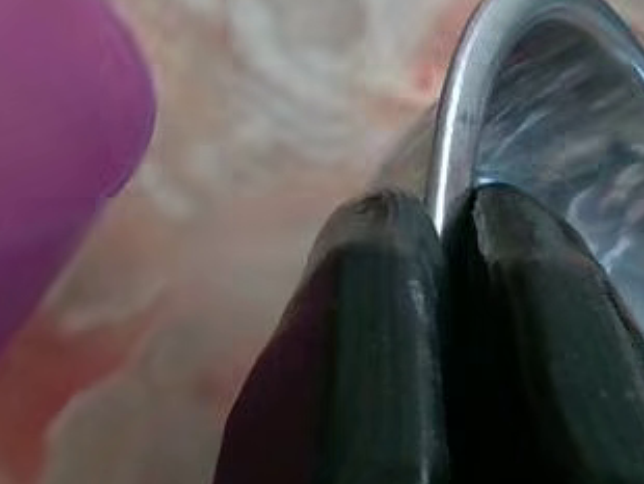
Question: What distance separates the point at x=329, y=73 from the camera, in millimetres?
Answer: Roughly 312 millimetres.

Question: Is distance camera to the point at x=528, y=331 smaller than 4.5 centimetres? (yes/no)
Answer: No

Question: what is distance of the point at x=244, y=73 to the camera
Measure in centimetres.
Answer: I'd estimate 28.6 centimetres.

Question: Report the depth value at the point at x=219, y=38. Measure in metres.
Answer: I'd say 0.293 metres.

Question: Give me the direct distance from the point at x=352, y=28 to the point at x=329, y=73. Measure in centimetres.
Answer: Roughly 3.9 centimetres in a straight line.

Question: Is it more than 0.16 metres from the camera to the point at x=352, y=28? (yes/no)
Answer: Yes

